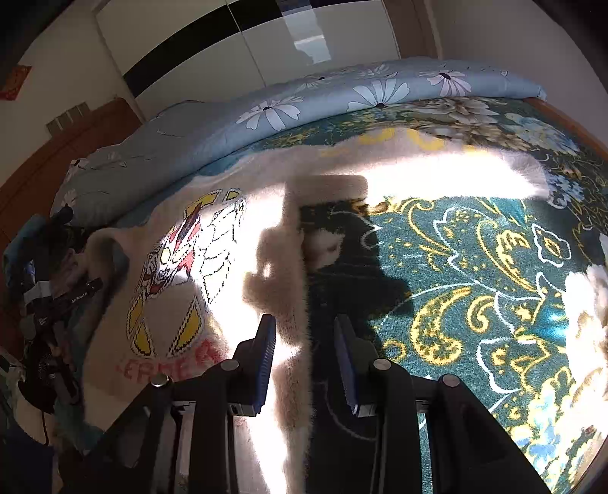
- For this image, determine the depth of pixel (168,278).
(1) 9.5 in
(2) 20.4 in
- 1
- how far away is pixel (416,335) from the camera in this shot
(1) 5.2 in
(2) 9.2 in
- 1
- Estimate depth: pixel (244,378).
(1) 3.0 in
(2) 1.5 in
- 1
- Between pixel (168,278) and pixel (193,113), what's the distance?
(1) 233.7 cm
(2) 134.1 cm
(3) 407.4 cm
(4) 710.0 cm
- 2
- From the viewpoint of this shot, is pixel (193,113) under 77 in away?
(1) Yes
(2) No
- 1
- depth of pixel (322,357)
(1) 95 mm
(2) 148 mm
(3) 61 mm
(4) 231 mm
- 2
